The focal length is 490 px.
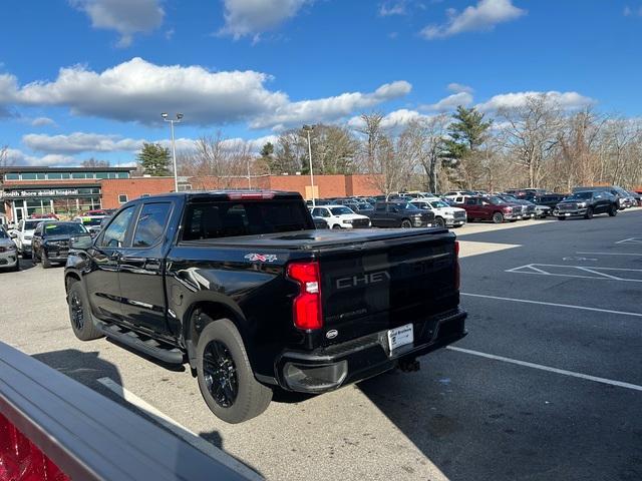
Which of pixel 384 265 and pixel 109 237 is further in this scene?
pixel 109 237

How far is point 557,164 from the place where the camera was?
7019 cm

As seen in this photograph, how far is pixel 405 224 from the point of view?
2845 cm

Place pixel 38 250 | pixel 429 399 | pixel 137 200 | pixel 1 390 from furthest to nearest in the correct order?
pixel 38 250 → pixel 137 200 → pixel 429 399 → pixel 1 390

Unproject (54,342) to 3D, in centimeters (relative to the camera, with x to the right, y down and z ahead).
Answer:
(-373, 143, 689)

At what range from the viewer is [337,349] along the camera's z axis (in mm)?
3564

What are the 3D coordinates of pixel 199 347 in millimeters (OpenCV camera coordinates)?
(-1078, 945, 4348)

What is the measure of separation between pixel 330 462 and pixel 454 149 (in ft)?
258

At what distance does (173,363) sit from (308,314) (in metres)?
1.90

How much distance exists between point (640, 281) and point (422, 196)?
4193cm

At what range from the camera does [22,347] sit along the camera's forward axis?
6.70 m

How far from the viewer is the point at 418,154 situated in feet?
236

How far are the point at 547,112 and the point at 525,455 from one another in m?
75.7

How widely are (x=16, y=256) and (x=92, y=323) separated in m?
12.1

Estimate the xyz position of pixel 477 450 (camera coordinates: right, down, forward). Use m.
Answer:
(1.13, 1.51, 3.53)

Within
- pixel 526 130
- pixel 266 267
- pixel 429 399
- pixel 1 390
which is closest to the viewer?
pixel 1 390

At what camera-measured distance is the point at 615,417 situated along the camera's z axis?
12.9 feet

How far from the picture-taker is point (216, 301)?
13.3ft

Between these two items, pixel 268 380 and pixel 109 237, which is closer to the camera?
pixel 268 380

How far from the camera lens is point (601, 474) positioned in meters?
3.16

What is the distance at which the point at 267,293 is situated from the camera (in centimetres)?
361

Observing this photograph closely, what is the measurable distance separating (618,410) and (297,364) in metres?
2.75

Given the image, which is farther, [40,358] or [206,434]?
[40,358]
